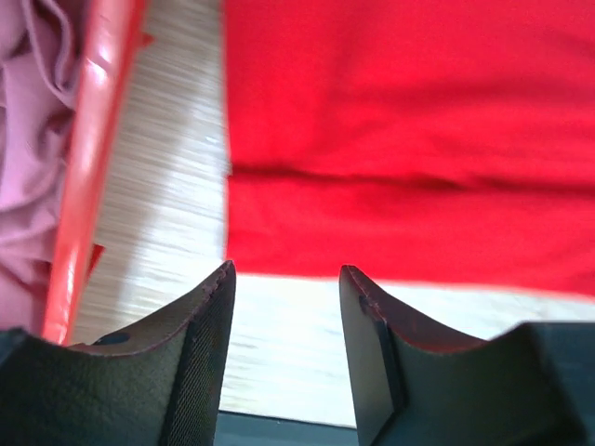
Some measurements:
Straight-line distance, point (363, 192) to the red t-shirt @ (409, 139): 46 mm.
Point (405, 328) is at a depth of 82 mm.
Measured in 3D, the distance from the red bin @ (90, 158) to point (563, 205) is 304 mm.
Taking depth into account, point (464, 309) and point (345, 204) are 163 mm apart.
